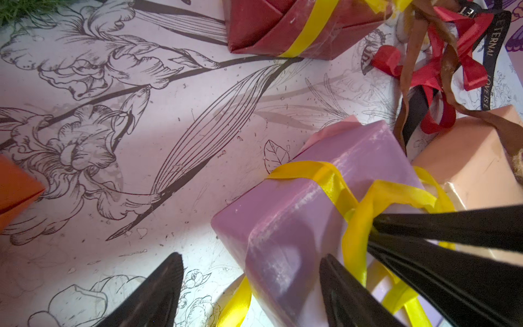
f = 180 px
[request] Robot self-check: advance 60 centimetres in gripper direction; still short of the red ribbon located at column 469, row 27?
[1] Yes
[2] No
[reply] [2] No
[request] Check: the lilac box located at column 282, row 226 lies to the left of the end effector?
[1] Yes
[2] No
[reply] [2] No
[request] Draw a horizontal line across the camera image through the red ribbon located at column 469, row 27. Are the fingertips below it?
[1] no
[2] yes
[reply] [2] yes
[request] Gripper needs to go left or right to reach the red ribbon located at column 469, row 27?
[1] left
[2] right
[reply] [2] right
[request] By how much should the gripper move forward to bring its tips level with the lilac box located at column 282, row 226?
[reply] 0.9 centimetres
